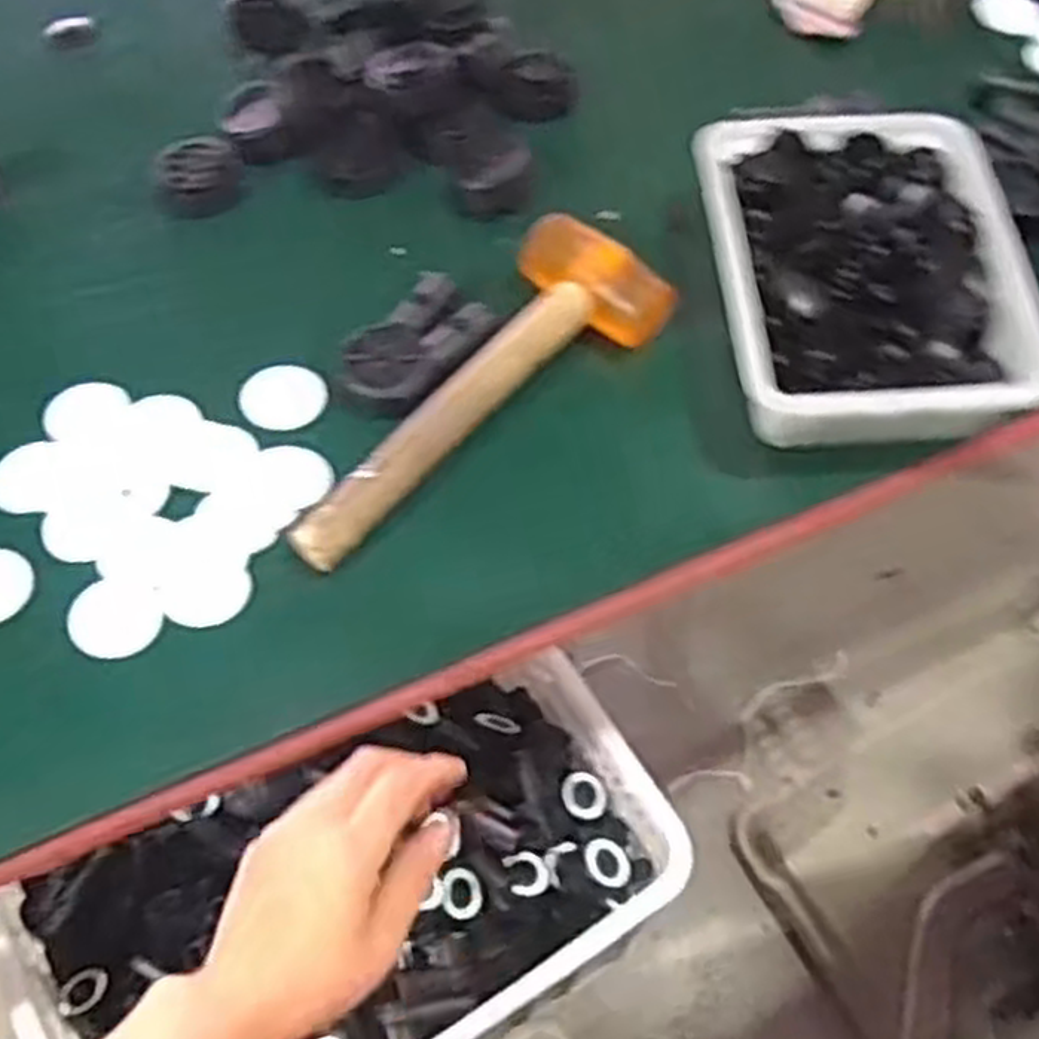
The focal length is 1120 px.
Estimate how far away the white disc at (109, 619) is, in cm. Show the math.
Endpoints: (66, 618), (164, 618)
Real span ~ 5.5 cm
Span in the image = 164 - 66 = 98 px
Distance = focal length * real span / span in the image = 1120 * 5.5 / 98 = 62.9 cm
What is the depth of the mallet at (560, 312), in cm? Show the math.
Endpoints: (597, 228), (320, 574)
Real span ~ 26.8 cm
Span in the image = sqrt((597 - 320)**2 + (574 - 228)**2) = 443 px
Distance = focal length * real span / span in the image = 1120 * 26.8 / 443 = 67.8 cm
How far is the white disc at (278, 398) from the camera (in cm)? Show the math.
Endpoints: (237, 398), (329, 398)
Real span ~ 5.8 cm
Span in the image = 329 - 237 = 92 px
Distance = focal length * real span / span in the image = 1120 * 5.8 / 92 = 70.6 cm
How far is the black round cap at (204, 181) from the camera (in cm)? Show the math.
Endpoints: (154, 176), (244, 176)
Real span ~ 6.4 cm
Span in the image = 244 - 154 = 90 px
Distance = focal length * real span / span in the image = 1120 * 6.4 / 90 = 79.6 cm
